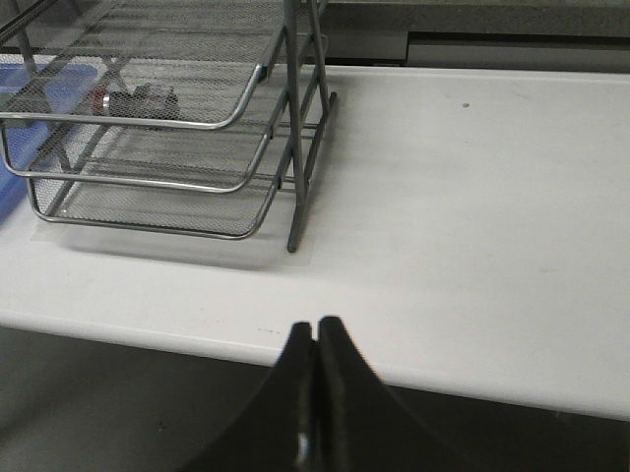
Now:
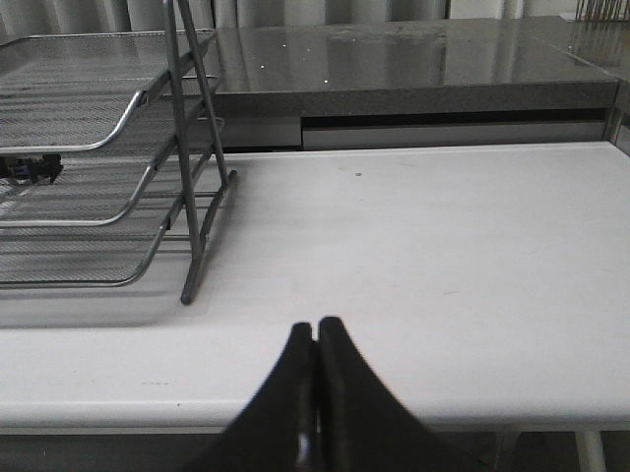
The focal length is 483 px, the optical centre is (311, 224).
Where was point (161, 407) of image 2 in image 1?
[275, 354]
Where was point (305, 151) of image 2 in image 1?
[409, 68]
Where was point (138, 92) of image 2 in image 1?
[258, 66]
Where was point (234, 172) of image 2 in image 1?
[334, 95]
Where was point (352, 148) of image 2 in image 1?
[462, 67]
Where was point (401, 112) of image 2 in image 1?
[525, 32]
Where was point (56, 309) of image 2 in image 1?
[181, 243]
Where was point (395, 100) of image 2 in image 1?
[521, 18]
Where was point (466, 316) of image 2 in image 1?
[559, 299]
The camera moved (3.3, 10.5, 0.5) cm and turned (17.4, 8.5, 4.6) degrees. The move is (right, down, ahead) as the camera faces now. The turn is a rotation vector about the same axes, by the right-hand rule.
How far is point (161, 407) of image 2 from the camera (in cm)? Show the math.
In image 1: (275, 354)
Lens distortion: small
Corrected for the turn = (275, 354) rotated by (-17.4, -8.5, -4.6) degrees = (209, 543)
Parallax in y = 543 - 407 = 136 px
Pixels from centre = 543 - 224 = 319 px
Depth = (focal length × move down - pixels from centre × move ahead) / parallax = (483 × 10.5 - 319 × 0.5) / 136 = (5071.5 - 159.5) / 136 = 4912 / 136 = 36.1 cm
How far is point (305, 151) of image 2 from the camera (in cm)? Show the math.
In image 1: (409, 68)
Lens distortion: small
Corrected for the turn = (409, 68) rotated by (-17.4, -8.5, -4.6) degrees = (326, 217)
Parallax in y = 217 - 151 = 66 px
Pixels from centre = 217 - 224 = -7 px
Depth = (focal length × move down - pixels from centre × move ahead) / parallax = (483 × 10.5 - (-7) × 0.5) / 66 = (5071.5 - (-3.5)) / 66 = 5075 / 66 = 76.9 cm
